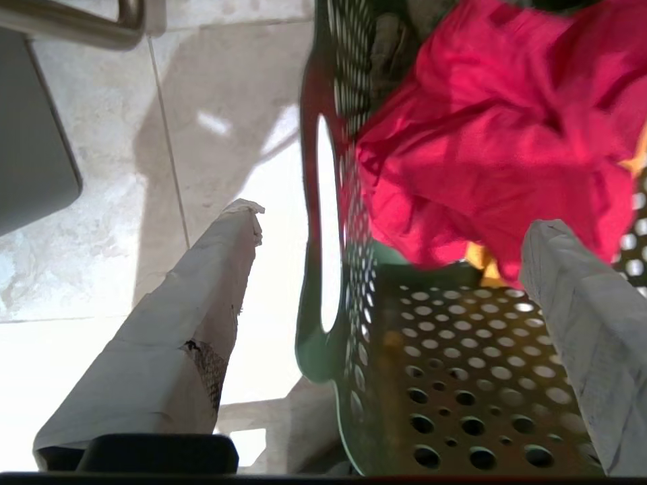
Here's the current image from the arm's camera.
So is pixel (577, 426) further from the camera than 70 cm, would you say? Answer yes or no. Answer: No
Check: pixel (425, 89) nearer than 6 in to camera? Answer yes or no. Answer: No
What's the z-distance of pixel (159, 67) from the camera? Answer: Close to 56.5 cm.
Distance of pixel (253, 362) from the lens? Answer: Close to 65.1 cm.
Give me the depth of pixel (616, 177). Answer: Around 29.9 cm.
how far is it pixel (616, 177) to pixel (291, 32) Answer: Close to 41.1 cm.
